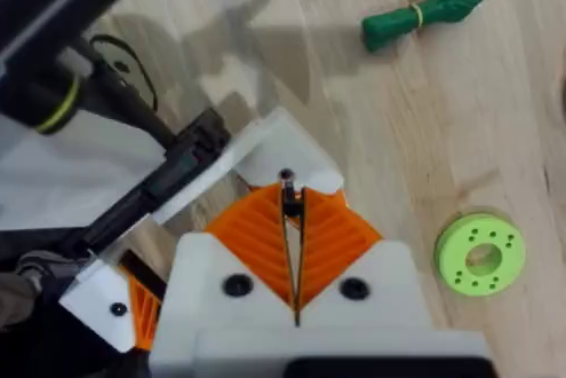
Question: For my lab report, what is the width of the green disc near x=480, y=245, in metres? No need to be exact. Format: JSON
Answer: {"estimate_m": 0.09}

